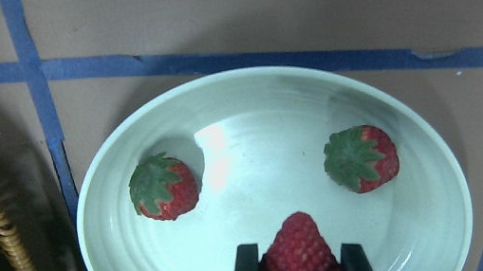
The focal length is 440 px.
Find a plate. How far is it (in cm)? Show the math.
Location: (250, 129)
Endpoints: (78, 201), (465, 181)
Span in pixels = √((465 − 78)² + (201 − 181)²) = 388 px
Physical span ≈ 17.9 cm
Depth = focal length × physical span / span in pixels = 440 × 17.9 / 388 = 20.3 cm
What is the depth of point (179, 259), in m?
0.254
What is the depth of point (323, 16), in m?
0.190
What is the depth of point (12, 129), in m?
0.220
